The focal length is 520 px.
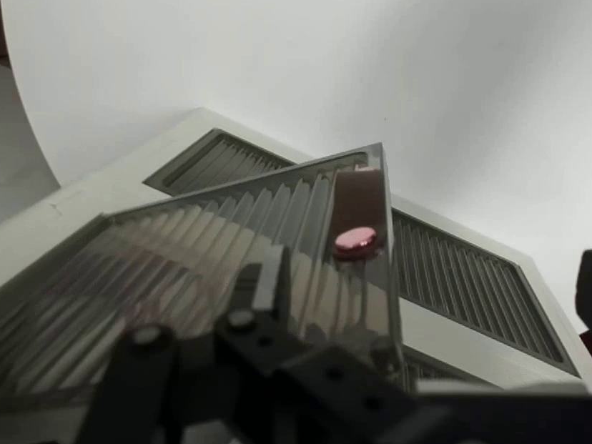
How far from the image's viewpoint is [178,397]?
0.345 feet

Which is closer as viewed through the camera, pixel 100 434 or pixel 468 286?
pixel 100 434

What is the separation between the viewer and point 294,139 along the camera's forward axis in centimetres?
64.4

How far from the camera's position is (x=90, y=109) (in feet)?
2.23

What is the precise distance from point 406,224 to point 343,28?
0.23 meters

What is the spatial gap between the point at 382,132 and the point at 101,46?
1.169ft

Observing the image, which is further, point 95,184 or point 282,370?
point 95,184

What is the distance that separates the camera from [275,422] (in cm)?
10.0

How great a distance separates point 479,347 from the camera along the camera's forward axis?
1.320 ft

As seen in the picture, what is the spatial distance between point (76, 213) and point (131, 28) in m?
0.35

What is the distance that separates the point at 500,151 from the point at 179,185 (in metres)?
0.37

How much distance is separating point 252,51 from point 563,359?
0.46 metres

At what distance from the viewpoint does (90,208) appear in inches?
15.09

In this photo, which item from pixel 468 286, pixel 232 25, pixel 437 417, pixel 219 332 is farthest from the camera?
pixel 232 25

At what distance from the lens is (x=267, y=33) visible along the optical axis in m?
0.61

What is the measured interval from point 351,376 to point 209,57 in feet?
1.95

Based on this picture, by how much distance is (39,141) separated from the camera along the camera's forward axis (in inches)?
27.87

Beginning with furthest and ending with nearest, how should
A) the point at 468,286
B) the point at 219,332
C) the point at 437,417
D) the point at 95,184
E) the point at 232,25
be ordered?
the point at 232,25, the point at 468,286, the point at 95,184, the point at 219,332, the point at 437,417

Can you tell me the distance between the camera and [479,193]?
0.62 metres

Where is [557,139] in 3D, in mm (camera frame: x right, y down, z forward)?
(302, -95, 585)

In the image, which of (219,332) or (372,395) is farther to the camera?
(219,332)

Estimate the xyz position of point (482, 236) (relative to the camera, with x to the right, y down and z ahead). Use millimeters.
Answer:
(231, 18, 634)

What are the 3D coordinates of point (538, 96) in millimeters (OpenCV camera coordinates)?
(273, -142, 571)
